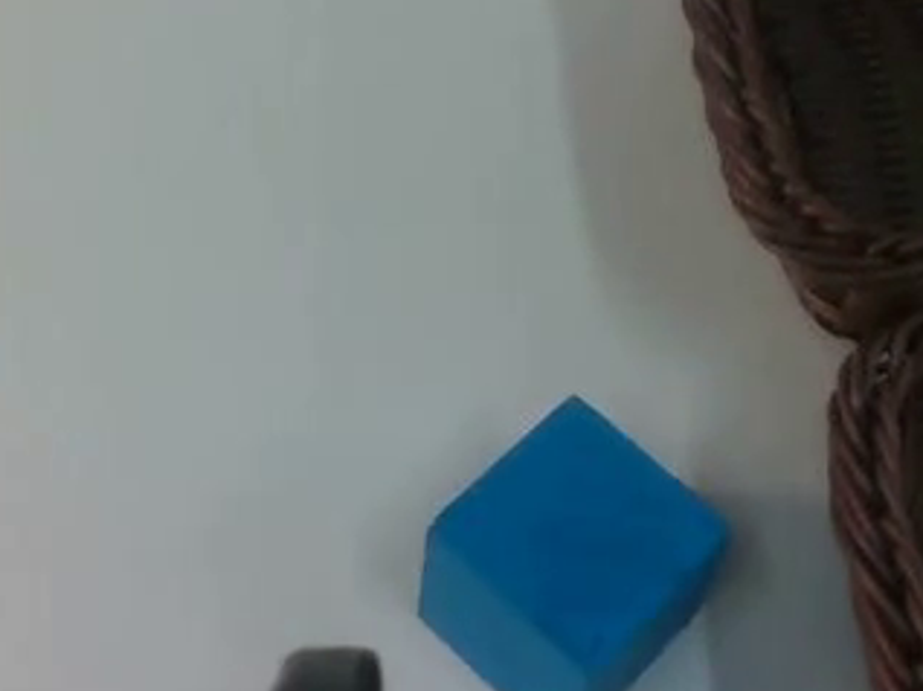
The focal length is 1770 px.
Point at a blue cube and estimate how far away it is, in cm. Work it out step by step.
Location: (570, 561)
Edge pixels: (471, 667), (663, 464)
Size in the image = √((663 - 471)² + (667 - 464)²) = 279 px
Real size ≈ 6.6 cm
Depth = focal length · real size / size in the image = 1770 · 6.6 / 279 = 41.9 cm
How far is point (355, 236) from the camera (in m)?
0.490
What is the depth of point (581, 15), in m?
0.541
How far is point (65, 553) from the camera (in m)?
0.433
